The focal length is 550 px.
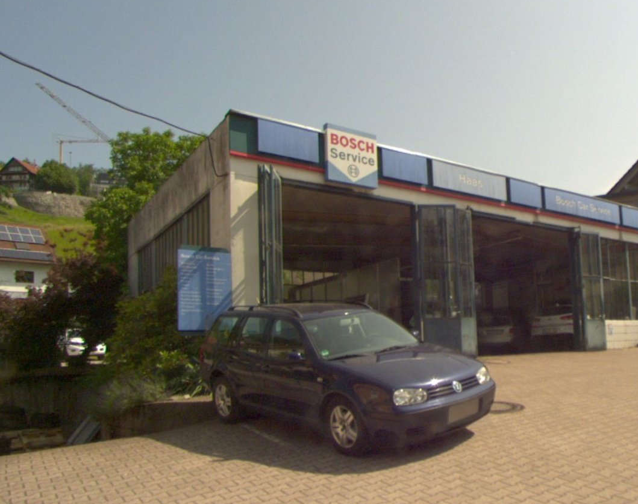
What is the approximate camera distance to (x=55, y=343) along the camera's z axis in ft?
62.2

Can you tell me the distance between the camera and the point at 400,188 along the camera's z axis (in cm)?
1277

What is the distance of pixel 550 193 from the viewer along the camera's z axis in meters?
15.0

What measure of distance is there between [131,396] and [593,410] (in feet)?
23.8

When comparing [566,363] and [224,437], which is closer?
[224,437]

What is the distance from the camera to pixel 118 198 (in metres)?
44.9

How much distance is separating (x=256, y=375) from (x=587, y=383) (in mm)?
6268

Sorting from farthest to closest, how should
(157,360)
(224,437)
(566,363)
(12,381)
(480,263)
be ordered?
(480,263) → (12,381) → (566,363) → (157,360) → (224,437)

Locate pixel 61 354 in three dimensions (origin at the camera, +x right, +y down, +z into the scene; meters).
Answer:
(-7.49, 3.24, 18.90)

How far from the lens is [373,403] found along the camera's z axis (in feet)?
16.2

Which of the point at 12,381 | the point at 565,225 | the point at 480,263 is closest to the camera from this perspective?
the point at 565,225

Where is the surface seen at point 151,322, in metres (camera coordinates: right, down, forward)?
(-3.07, 1.42, 11.68)

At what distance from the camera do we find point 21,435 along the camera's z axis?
1647 centimetres

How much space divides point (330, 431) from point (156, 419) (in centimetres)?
456

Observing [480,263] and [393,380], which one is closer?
[393,380]

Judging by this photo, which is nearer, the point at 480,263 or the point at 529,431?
the point at 529,431

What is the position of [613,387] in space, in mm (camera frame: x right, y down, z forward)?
(5146, 2333, 8565)

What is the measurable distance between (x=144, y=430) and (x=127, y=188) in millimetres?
39822

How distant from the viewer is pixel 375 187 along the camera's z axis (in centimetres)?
1230

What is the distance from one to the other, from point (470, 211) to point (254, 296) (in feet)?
19.5

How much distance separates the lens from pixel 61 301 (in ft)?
57.4

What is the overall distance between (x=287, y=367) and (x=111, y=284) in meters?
12.4

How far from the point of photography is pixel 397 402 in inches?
194
